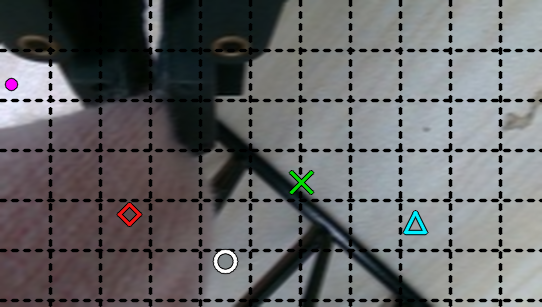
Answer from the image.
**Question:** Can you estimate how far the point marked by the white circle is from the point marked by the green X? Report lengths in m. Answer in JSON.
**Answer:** {"answer_m": 0.034}

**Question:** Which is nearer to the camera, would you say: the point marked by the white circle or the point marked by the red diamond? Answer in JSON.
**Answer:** {"answer": "point marked by the red diamond"}

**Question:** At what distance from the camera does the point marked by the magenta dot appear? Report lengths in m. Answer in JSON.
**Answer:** {"answer_m": 0.129}

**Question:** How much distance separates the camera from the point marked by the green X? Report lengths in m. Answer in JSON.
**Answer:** {"answer_m": 0.137}

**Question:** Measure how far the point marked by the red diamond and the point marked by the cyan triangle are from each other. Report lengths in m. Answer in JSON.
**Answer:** {"answer_m": 0.100}

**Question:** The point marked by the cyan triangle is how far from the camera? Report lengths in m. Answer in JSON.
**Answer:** {"answer_m": 0.140}

